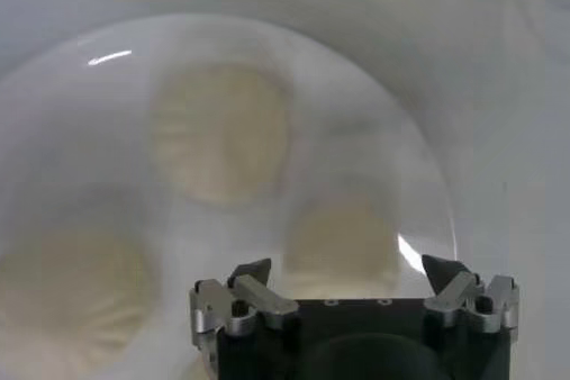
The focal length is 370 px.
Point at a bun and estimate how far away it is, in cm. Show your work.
Location: (217, 129)
Edge pixels: (219, 66), (219, 204)
Size in pixels = 204 - 66 = 138 px
Actual size ~ 8.4 cm
Depth = focal length * actual size / size in pixels = 370 * 8.4 / 138 = 22.5 cm
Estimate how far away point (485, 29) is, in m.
0.293
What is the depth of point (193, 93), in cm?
22.2
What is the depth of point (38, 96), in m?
0.193
